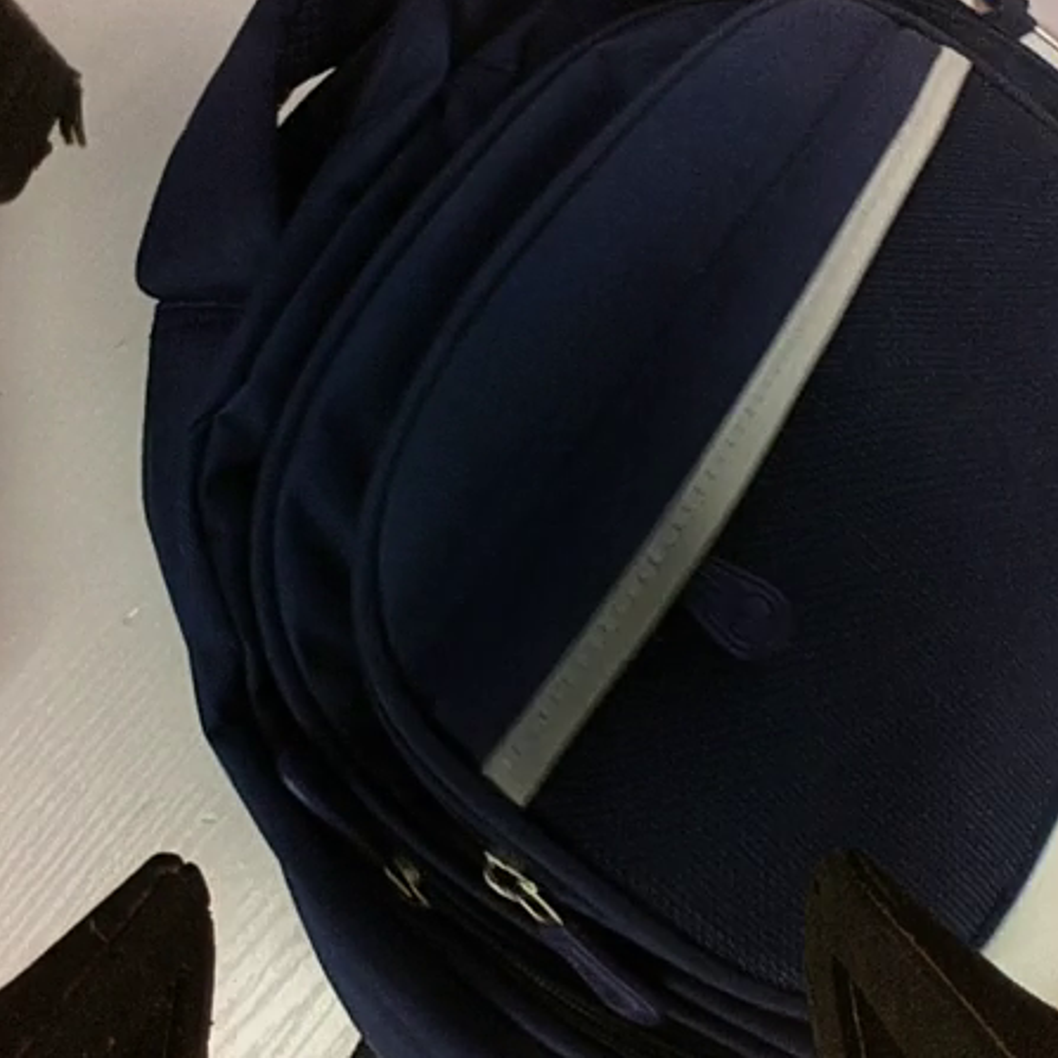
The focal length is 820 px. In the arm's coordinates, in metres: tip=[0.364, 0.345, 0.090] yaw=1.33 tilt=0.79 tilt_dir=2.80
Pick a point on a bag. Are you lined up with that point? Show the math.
Bag: pixel (777, 446)
Spot straight below the gripper: (518, 865)
Offset right in the picture: about 0.048 m
Offset up in the picture: about 0.073 m
Picture right, in the arm's axes = (cos(yaw), sin(yaw)) = (cos(1.33), sin(1.33)) = (0.238, 0.971)
Picture up, in the arm's axes = (-sin(yaw), cos(yaw)) = (-0.971, 0.238)
Move = offset right * picture right + offset up * picture up = 0.048 * (0.238, 0.971) + 0.073 * (-0.971, 0.238) = (-0.059, 0.064) m
New position = tip + move = (0.364, 0.345) + (-0.059, 0.064) = (0.305, 0.409) m
Length of the move = sqrt((-0.059)^2 + 0.064^2) = 0.087 m
Lined up (within 0.02 m)? 0.087 >= 0.02, so no
